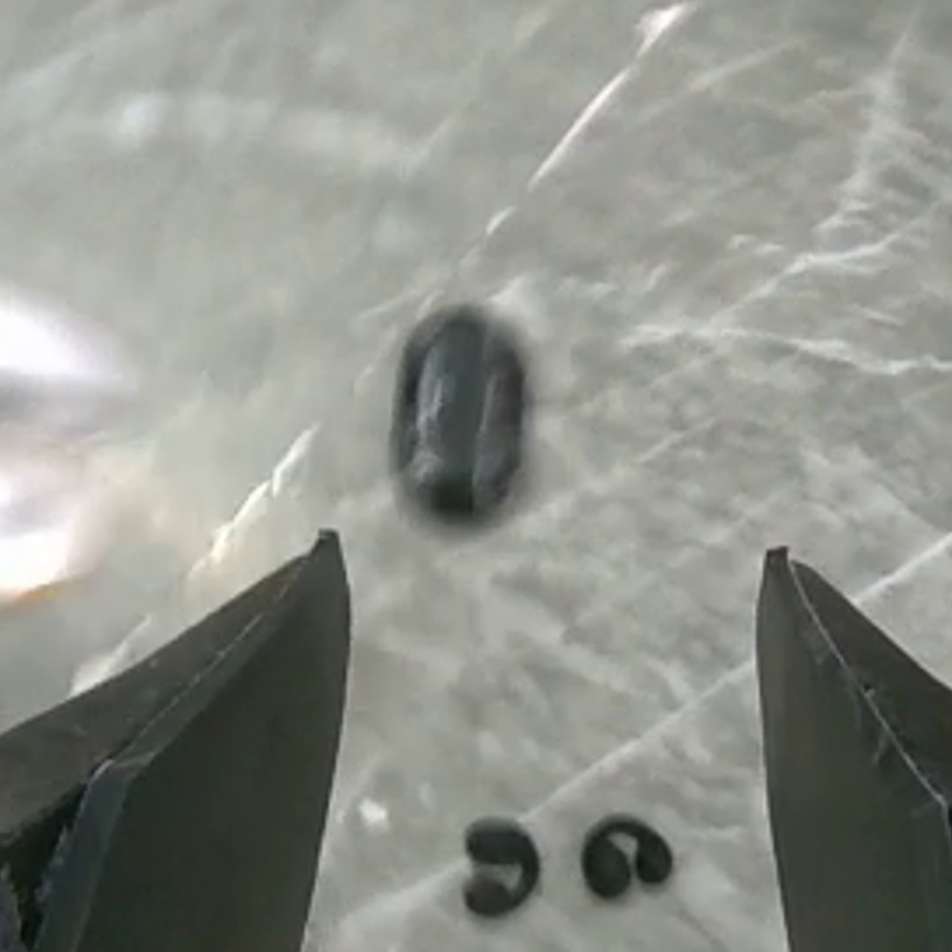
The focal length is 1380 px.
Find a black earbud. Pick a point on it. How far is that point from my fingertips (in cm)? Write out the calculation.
Where the fingertips would meet: pixel (547, 593), depth ≈ 14.9 cm
Black earbud: pixel (505, 859), depth ≈ 39.0 cm
Forward = object depth - fingertip depth = 39.0 - 14.9 = 24.1 cm
Right of the fingertips ≈ -2.0 cm
Down from the fingertips ≈ 10.5 cm
Total distance = √(forward² + right² + down²) = √(24.1² + (-2.0)² + 10.5²) = 26.4 cm
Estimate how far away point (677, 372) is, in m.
0.461
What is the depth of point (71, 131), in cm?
44.3
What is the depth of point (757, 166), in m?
0.494
